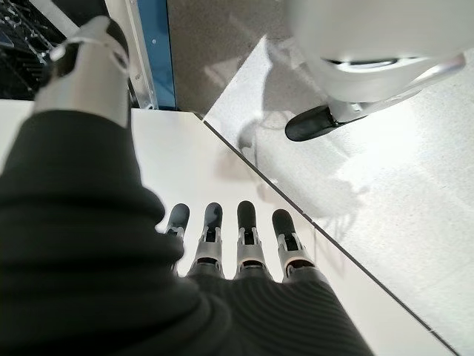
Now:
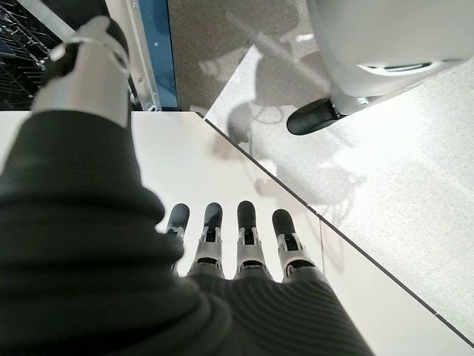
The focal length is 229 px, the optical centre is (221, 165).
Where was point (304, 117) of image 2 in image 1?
[303, 124]
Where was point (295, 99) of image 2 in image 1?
[294, 105]
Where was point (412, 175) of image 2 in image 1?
[410, 187]
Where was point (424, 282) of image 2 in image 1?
[419, 297]
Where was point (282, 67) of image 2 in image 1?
[283, 72]
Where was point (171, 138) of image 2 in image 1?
[166, 137]
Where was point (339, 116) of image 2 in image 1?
[337, 123]
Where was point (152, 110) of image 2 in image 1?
[150, 108]
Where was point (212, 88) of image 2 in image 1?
[212, 90]
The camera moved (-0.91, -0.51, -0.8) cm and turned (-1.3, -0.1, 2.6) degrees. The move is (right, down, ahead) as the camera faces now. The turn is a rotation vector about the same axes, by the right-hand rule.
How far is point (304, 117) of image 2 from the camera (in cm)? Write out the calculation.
Same point in image 1: (303, 124)
Lens distortion: small
With the camera's turn undone = (303, 124) rotated by (1.3, 0.1, -2.6) degrees = (302, 115)
Shift in x = 302 - 304 = -2 px, too small to triangulate
Depth by eye ~ 57.0 cm
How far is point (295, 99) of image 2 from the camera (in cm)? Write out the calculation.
Same point in image 1: (294, 105)
Lens distortion: small
With the camera's turn undone = (294, 105) rotated by (1.3, 0.1, -2.6) degrees = (292, 96)
Shift in x = 292 - 295 = -3 px, too small to triangulate
Depth by eye ~ 59.4 cm
